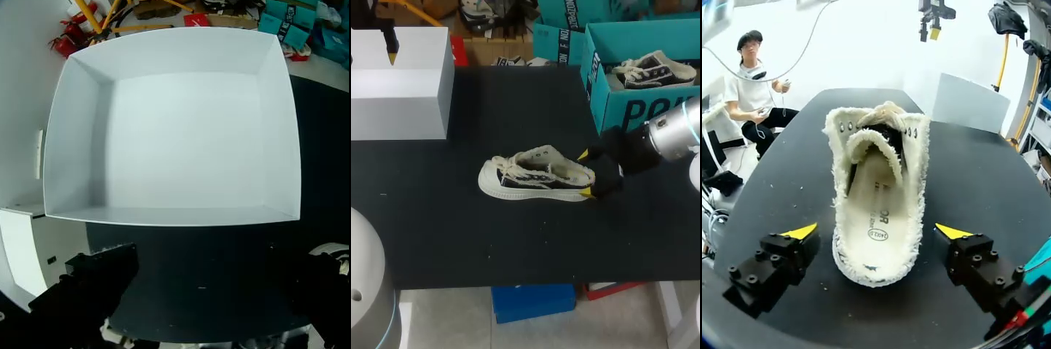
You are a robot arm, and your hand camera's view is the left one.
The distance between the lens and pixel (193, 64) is 32.3 centimetres.
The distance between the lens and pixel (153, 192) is 35.3 centimetres.
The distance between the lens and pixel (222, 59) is 29.4 centimetres.
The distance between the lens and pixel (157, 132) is 35.7 centimetres.
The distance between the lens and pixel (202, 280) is 33.2 centimetres.
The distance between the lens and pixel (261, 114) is 32.0 centimetres.
